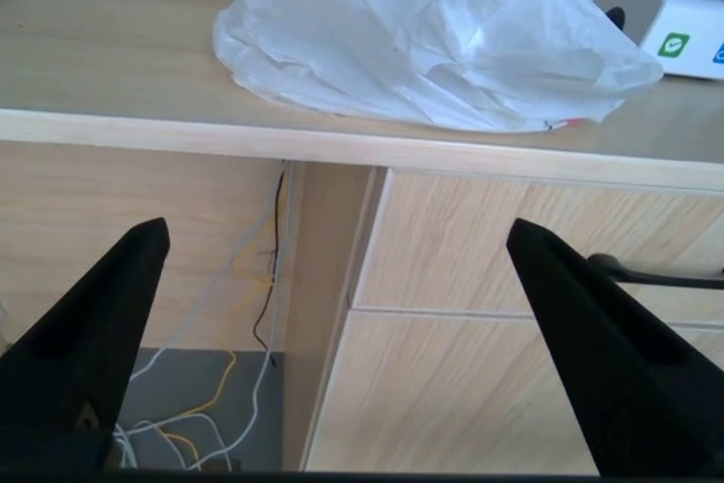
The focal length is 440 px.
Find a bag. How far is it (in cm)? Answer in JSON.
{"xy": [499, 66], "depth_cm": 21.4}
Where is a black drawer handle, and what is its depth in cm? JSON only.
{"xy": [713, 283], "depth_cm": 29.8}
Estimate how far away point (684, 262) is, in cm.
30.5
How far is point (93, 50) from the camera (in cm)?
29.6
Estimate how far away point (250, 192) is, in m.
0.857
